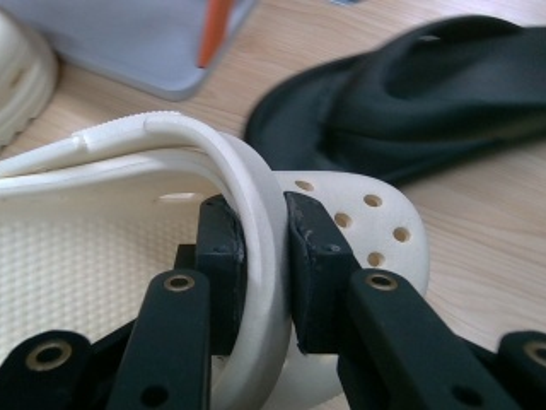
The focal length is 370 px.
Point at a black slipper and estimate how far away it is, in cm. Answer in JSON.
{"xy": [476, 84], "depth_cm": 25.9}
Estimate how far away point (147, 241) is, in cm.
16.8
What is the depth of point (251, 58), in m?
0.316
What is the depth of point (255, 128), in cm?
25.9
